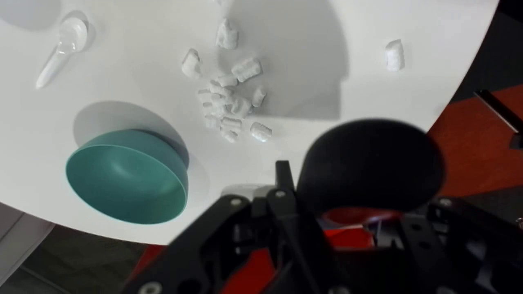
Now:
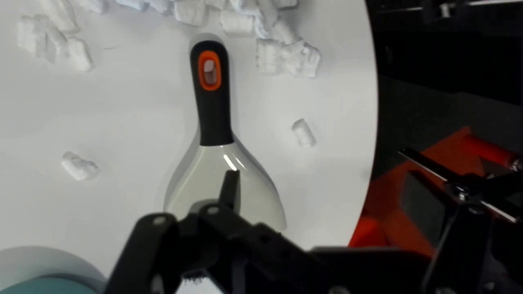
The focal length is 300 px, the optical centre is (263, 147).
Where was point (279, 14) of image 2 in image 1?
out of view
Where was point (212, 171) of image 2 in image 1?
[297, 75]
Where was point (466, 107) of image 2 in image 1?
out of view
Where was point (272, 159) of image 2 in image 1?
[356, 75]
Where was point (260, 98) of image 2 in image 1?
[366, 10]
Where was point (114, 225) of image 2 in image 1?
[201, 104]
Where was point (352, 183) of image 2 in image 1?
[423, 114]
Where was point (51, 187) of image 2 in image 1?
[156, 60]
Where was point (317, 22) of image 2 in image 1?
out of view
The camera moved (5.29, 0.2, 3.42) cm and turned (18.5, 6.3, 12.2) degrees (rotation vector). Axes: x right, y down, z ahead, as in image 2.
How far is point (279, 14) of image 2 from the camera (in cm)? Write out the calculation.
In image 1: out of view, so can't triangulate
Depth by eye ~ 29.4 cm
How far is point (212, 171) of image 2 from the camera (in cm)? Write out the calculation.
In image 1: (297, 75)
Lens distortion: small
With the camera's turn undone = (297, 75) rotated by (-18.5, -6.3, -12.2) degrees = (258, 171)
Parallax in x = 258 - 212 = 46 px
Pixels from centre = 258 - 263 = -5 px
Depth = (focal length * move right - pixels from centre * move ahead) / parallax = (300 * 5.29 - (-5) * 3.42) / 46 = (1587 - (-17.1)) / 46 = 1604.1 / 46 = 34.9 cm
